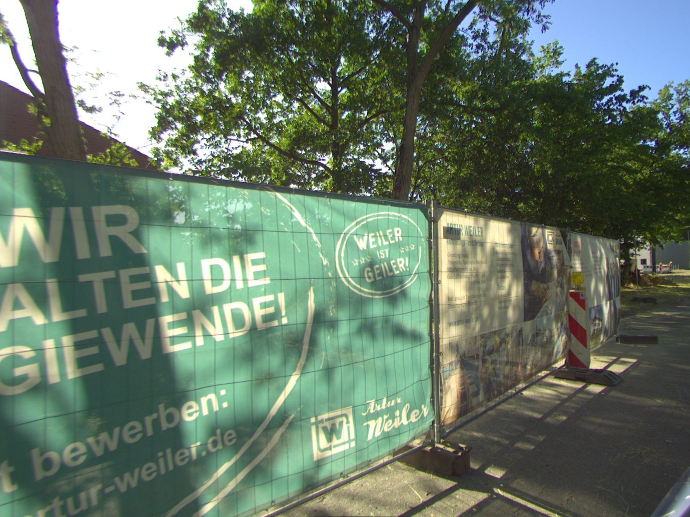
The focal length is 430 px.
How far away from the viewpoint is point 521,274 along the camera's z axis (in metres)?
4.54

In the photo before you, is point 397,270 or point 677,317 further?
point 677,317

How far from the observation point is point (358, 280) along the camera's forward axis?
2858mm

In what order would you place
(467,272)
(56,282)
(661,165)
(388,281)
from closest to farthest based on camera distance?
(56,282) → (388,281) → (467,272) → (661,165)

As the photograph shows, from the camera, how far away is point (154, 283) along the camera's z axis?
2.06 metres

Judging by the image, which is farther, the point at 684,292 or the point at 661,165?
the point at 661,165

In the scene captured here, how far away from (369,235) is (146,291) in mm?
1465

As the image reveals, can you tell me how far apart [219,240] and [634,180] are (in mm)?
20501

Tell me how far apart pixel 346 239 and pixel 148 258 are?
48.1 inches

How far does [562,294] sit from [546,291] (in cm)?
74

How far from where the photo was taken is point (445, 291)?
3.49m

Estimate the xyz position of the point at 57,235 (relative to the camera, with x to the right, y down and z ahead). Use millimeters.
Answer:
(-1216, -95, 1860)

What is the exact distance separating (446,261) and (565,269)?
2.95 m

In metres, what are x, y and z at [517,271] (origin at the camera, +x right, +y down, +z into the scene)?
(1.83, 0.13, 4.47)

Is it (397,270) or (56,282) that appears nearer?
(56,282)

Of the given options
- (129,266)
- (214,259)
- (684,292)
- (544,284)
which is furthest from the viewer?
(684,292)

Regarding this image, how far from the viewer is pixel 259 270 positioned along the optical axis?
2.42 metres

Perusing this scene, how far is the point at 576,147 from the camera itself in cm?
1475

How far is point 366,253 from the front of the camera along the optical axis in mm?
2939

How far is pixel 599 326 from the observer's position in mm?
6311

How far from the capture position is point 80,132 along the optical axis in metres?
6.83

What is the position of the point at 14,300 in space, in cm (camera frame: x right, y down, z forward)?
(-132, 16, 176)

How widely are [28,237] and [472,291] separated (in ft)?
10.4
